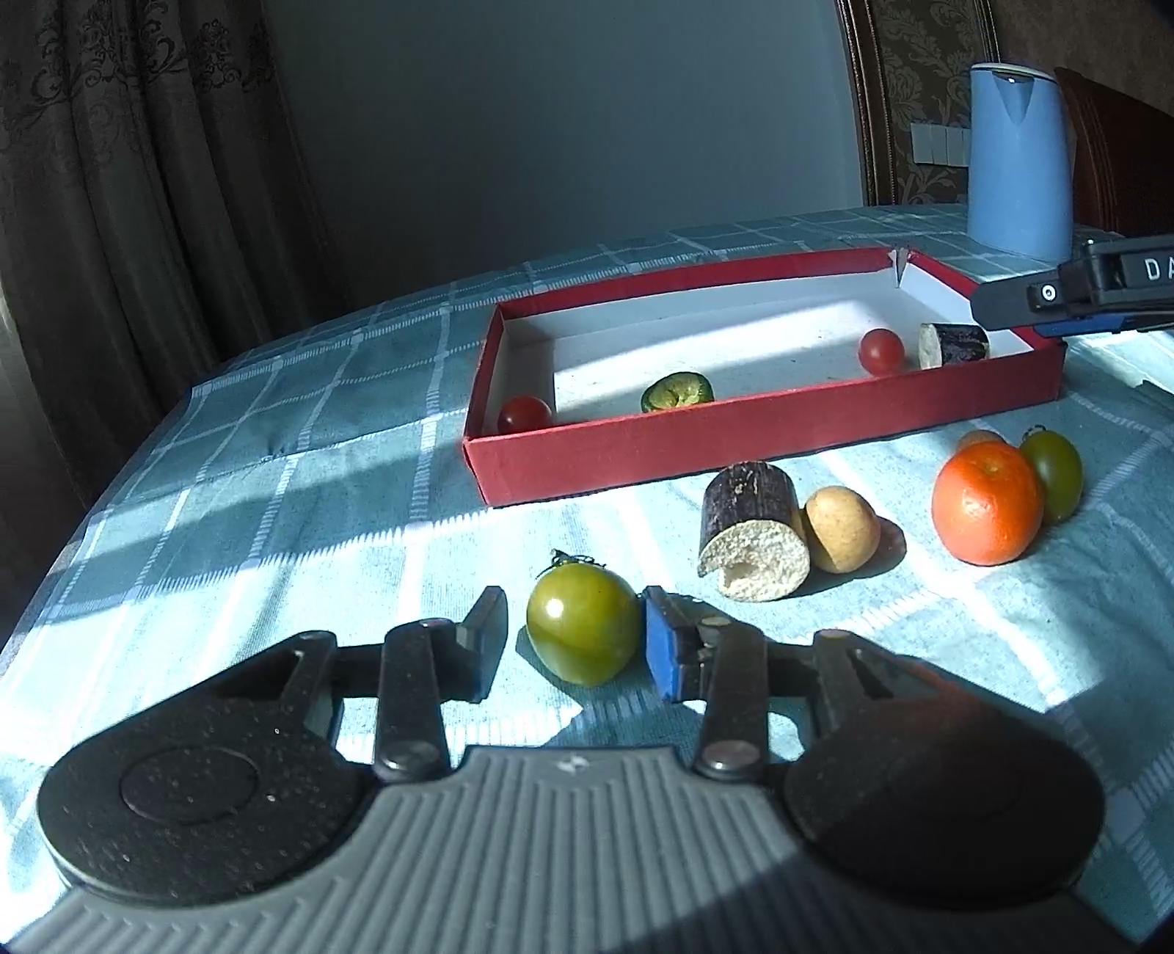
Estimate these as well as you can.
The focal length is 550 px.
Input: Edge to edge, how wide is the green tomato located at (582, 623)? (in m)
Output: 0.033 metres
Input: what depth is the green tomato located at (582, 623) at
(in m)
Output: 0.134 metres
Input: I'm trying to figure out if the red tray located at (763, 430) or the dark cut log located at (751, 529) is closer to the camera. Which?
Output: the dark cut log
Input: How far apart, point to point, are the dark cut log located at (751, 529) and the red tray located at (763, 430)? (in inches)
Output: 2.8 inches
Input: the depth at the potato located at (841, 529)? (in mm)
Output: 157 millimetres
